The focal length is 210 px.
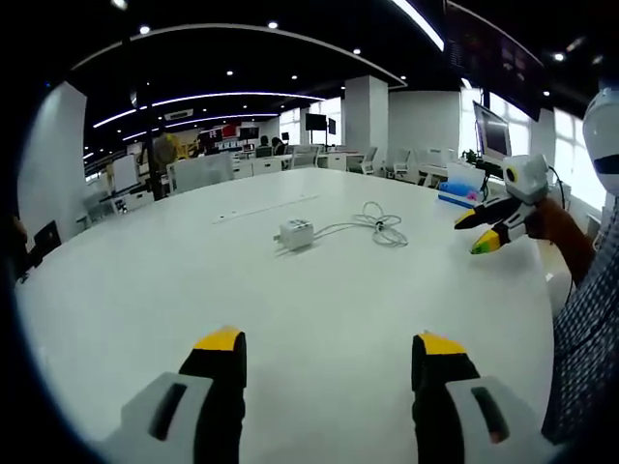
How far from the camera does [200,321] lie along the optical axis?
0.562 feet

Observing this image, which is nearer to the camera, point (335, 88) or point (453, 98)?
point (453, 98)

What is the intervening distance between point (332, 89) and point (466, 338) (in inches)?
244.91

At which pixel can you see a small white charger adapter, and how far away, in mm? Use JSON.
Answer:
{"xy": [295, 233], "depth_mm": 293}

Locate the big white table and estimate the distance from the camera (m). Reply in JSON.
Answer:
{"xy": [319, 300], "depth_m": 0.208}

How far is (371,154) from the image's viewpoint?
11.526ft

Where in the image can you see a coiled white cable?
(379, 224)

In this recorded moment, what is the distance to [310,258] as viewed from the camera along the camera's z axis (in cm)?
28.2

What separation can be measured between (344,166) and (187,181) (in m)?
2.540

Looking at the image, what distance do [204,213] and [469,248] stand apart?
2.042 ft

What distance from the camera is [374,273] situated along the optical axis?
0.812 feet

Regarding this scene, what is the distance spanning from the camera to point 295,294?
0.216 metres

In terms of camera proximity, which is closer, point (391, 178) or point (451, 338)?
point (451, 338)

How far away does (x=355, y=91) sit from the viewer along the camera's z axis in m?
3.592

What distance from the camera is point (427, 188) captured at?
717mm

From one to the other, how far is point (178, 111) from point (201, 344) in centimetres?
674.0

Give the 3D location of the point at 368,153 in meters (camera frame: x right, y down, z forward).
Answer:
(0.859, -1.565, 3.494)

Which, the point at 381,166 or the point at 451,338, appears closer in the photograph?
the point at 451,338

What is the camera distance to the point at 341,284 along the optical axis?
0.230 meters

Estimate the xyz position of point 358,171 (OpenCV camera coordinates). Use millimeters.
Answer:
(694, -1250, 3686)
